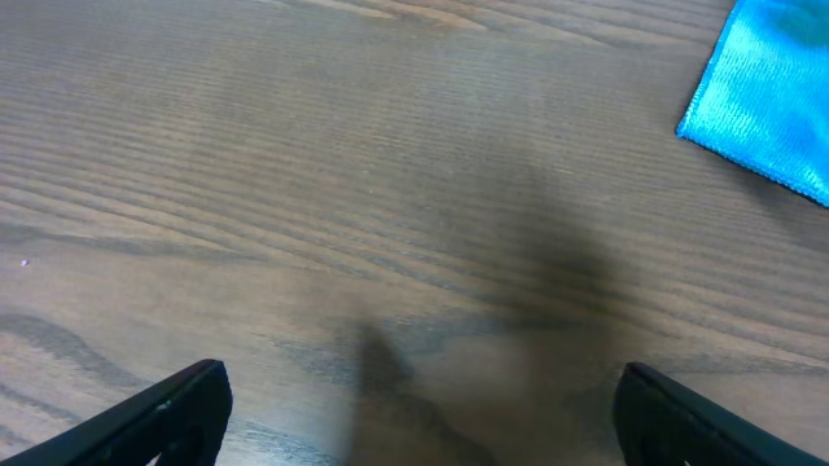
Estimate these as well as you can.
I'd like to know the vertical offset, gripper frame, from my fingers' line to the blue fabric at 755,118. I need it in millimeters. Reply in plain English.

It's 30 mm up.

left or right to line up w/ the blue fabric at 755,118? Reply in plain English.

Right, judging by the image.

gripper pushed 300 mm where it points... still short of the blue fabric at 755,118?

No.

